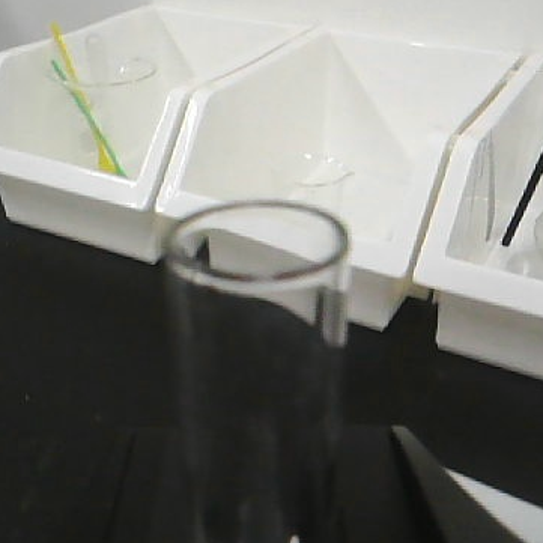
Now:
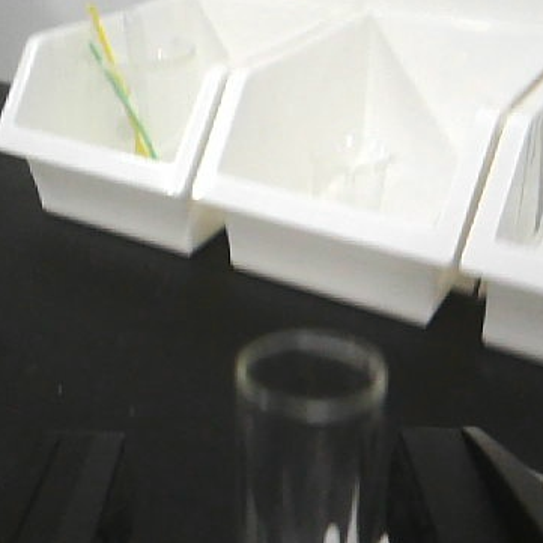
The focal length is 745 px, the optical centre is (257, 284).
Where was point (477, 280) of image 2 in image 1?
[430, 289]
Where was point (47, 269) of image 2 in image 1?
[12, 281]
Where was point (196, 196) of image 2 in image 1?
[159, 209]
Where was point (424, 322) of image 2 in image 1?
[382, 326]
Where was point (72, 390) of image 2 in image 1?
[39, 401]
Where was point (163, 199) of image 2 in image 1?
[127, 211]
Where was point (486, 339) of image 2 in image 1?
[439, 342]
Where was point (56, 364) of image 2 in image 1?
[22, 376]
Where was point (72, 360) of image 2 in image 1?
[39, 371]
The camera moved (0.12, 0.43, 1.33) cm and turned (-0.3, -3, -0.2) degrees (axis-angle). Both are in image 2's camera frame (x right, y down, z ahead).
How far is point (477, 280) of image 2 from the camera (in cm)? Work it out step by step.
Same point in image 1: (430, 289)
Lens distortion: small
With the camera's turn undone = (430, 289) rotated by (0.3, 3, 0.2) degrees = (472, 286)
Disparity in y = 286 − 280 = 6 px, too small to triangulate
Depth by eye ≈ 42.9 cm
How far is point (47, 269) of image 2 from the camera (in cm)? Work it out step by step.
Same point in image 1: (12, 281)
Lens distortion: small
With the camera's turn undone = (12, 281) rotated by (0.3, 3, 0.2) degrees = (55, 276)
Disparity in x = 55 − 47 = 8 px, too small to triangulate
Depth by eye ≈ 46.4 cm
